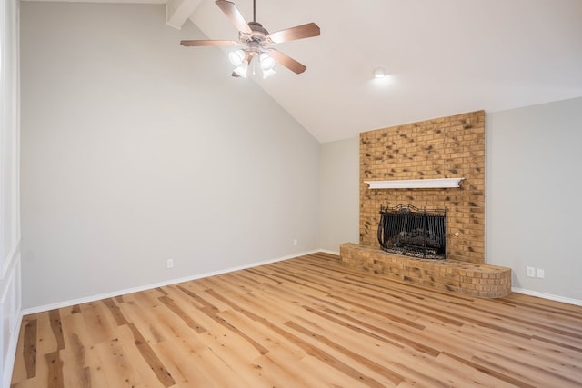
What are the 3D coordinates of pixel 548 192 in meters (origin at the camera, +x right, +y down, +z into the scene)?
(3.19, -0.02, 3.50)

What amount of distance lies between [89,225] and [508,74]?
17.4 ft

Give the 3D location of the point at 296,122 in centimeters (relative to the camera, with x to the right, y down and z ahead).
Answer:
(10, -148, 582)

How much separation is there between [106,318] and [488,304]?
14.0 feet

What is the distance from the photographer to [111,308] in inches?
127

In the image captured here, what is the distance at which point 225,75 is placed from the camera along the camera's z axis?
4641 mm

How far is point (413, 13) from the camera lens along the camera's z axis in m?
3.05

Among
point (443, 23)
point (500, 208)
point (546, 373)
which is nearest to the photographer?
point (546, 373)

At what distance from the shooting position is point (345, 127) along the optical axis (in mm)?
5500

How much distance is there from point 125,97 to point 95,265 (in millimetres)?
2151

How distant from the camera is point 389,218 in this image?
4961 millimetres

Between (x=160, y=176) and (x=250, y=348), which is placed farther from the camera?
(x=160, y=176)

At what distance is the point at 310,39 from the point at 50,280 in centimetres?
431

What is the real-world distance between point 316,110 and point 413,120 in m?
1.69

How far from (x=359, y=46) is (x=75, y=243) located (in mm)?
4237

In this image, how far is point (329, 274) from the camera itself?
453 centimetres

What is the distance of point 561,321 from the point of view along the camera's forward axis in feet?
9.53

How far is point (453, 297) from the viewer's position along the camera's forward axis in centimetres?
356

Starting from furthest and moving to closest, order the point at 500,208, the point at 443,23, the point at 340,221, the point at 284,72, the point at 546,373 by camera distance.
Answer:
the point at 340,221, the point at 284,72, the point at 500,208, the point at 443,23, the point at 546,373

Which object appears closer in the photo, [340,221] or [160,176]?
[160,176]

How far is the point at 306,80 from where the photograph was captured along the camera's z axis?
15.2 ft

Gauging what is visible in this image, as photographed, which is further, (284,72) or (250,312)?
(284,72)

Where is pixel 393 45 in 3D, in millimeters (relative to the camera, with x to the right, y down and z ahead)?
(1260, -1825, 3488)
